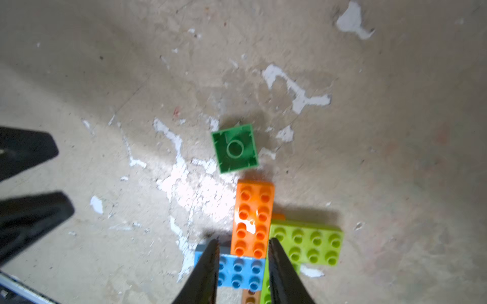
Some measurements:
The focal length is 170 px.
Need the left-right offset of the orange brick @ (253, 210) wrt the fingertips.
0.8 centimetres right.

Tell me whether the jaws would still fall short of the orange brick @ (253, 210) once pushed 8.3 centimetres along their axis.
No.

